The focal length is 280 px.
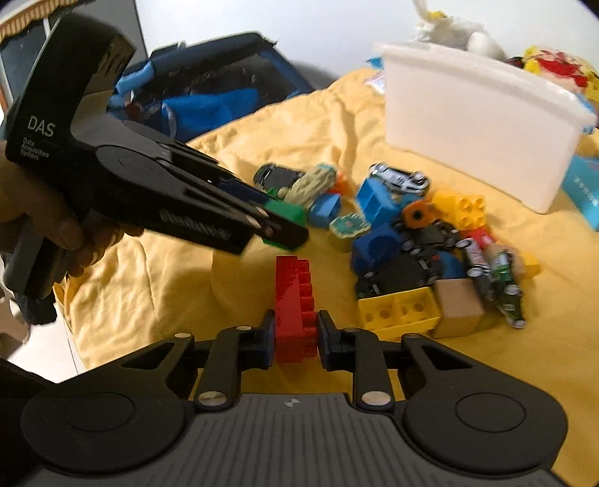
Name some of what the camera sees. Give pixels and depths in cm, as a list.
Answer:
- yellow brick (396, 312): 16.1 cm
- red stepped brick (294, 306): 12.8 cm

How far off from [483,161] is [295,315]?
0.283m

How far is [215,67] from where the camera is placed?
1.699ft

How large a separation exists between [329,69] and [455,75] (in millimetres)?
843

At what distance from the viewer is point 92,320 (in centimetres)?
19.7

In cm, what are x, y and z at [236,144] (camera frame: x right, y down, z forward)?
(-8.8, -15.4, 37.6)

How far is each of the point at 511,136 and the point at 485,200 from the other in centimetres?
7.9

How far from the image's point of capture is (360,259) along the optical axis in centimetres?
19.1

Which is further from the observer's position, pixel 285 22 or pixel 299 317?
pixel 285 22

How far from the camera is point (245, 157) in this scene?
1.127ft

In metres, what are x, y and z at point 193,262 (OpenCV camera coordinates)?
(-0.090, 0.009, 0.228)

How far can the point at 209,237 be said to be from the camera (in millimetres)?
121

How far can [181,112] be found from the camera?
2.161ft

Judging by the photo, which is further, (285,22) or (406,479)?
(285,22)

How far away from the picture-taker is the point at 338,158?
1.029 feet

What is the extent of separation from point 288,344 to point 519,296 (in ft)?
0.492

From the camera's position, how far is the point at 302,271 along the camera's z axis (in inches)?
6.08
